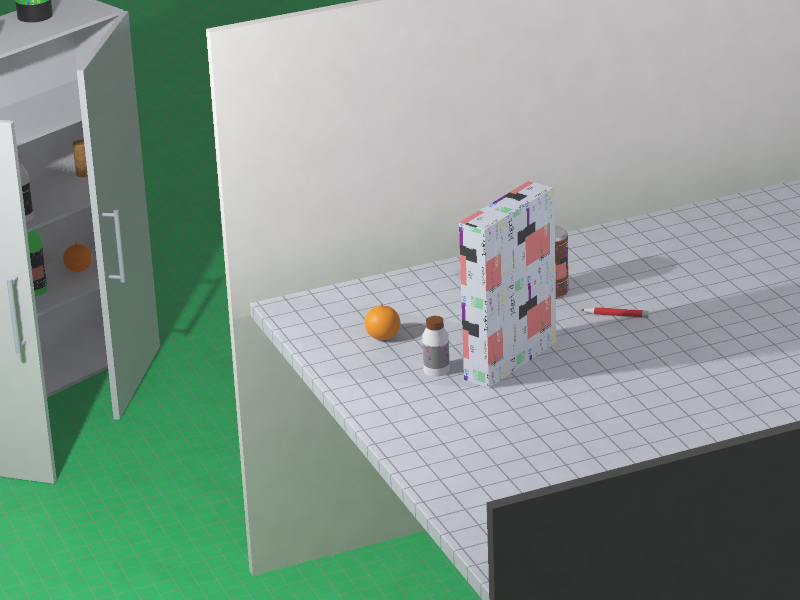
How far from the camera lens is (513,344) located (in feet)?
14.356

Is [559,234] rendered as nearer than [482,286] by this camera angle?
No

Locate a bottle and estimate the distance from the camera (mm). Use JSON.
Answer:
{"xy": [435, 347], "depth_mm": 4369}

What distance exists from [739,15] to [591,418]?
1.063 metres

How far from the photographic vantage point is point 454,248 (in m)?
4.893

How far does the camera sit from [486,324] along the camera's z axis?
429.4 centimetres

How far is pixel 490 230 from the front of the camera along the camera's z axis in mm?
4227

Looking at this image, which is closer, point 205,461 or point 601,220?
point 601,220

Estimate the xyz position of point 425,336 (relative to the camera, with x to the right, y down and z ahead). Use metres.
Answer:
(0.044, 0.062, 4.372)

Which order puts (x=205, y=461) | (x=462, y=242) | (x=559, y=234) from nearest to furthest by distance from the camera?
(x=462, y=242)
(x=559, y=234)
(x=205, y=461)

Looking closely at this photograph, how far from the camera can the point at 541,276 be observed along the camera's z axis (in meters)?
4.390

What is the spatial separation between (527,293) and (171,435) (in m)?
1.392

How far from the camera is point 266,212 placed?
469.8 cm

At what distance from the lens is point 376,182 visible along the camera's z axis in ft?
15.628

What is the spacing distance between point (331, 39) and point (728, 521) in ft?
4.101

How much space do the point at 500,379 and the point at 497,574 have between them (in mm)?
686

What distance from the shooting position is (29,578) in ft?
16.568

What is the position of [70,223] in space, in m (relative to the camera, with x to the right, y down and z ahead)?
(-0.751, -0.174, 5.828)
